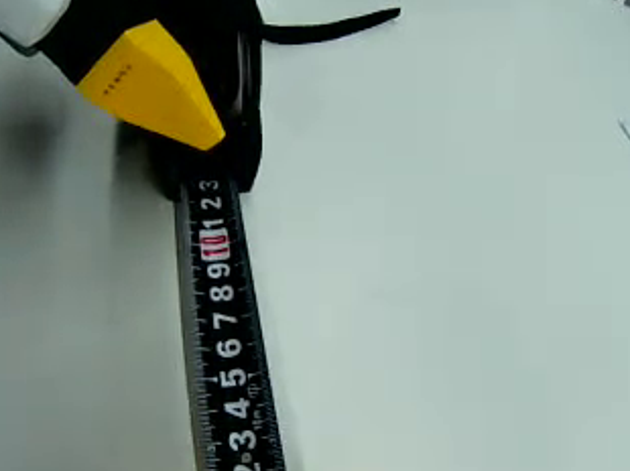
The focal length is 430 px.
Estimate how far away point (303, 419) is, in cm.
13.7
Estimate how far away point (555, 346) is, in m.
0.152
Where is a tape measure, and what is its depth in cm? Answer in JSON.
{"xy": [234, 413], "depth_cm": 11.8}
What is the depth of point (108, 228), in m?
0.169
